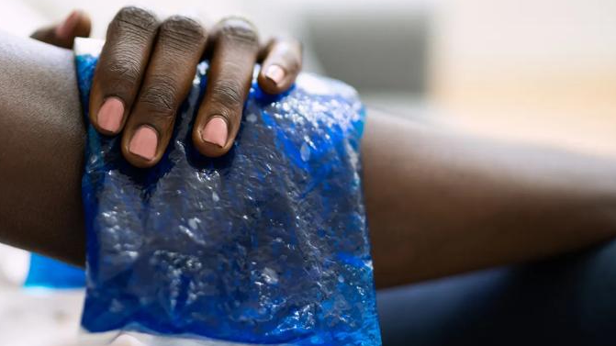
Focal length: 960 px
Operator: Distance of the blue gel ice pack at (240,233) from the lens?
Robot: ~42.2 cm
